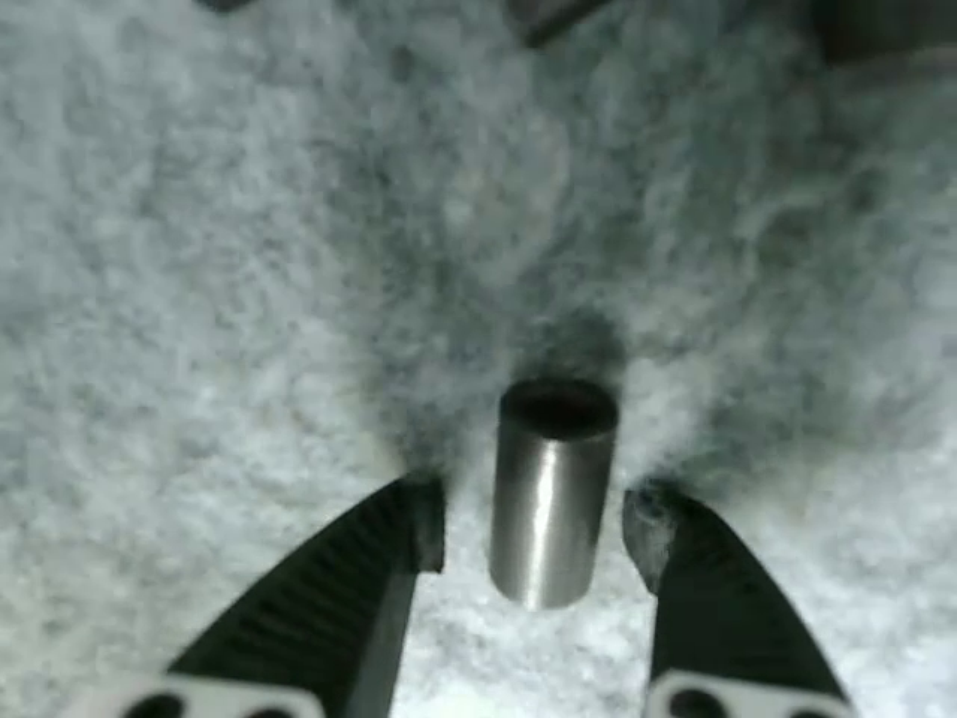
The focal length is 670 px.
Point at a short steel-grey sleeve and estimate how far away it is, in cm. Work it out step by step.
Pixel: (554, 471)
Edges: (494, 489), (606, 497)
Span in the image = √((606 - 494)² + (497 - 489)²) = 112 px
Physical span ≈ 1.9 cm
Distance from the camera = focal length · physical span / span in the image = 670 · 1.9 / 112 = 11.4 cm
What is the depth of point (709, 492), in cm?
11.9
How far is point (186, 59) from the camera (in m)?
0.092
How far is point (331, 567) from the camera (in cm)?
9.8
